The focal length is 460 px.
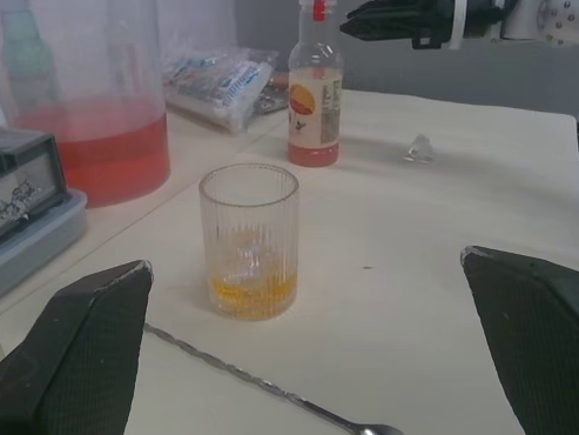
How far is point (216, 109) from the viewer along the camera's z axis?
64.4 cm

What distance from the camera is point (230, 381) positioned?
28.0cm

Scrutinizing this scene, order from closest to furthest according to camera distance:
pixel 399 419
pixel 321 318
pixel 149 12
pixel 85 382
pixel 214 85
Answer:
pixel 85 382 < pixel 399 419 < pixel 321 318 < pixel 149 12 < pixel 214 85

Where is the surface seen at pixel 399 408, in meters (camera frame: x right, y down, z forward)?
(0.062, 0.108, 0.262)

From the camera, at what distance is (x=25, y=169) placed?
37.4 cm

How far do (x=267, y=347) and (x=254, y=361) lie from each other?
15 mm

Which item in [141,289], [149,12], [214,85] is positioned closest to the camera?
[141,289]

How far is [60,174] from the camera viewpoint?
410 mm

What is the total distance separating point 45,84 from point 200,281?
22.9 centimetres

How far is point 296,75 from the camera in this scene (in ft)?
1.710

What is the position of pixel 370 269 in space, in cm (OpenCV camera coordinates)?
(6.5, 4.3, 38.1)

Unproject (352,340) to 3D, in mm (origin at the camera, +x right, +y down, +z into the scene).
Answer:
(42, 82, 312)

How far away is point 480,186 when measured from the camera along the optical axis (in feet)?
1.666

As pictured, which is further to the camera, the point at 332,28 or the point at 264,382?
the point at 332,28

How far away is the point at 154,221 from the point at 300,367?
230 mm

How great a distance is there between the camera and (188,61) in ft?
2.396

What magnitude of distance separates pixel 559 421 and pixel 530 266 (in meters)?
0.025

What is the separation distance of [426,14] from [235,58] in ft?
1.039

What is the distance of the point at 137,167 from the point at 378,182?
25.9 centimetres

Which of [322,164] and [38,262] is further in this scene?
[322,164]

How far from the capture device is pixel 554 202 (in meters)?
0.472

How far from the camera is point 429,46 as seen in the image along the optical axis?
1.566 ft

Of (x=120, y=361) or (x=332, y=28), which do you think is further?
(x=332, y=28)
